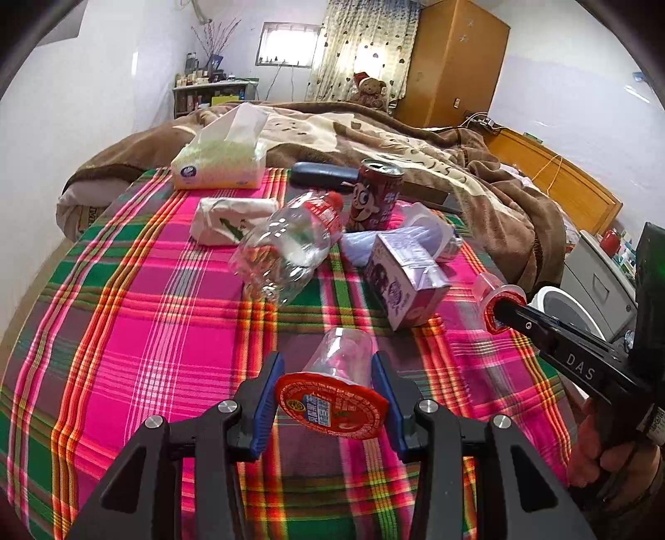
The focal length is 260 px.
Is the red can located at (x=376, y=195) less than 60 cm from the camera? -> yes
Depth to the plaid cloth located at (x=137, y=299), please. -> 17.4 cm
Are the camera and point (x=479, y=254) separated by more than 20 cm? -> yes
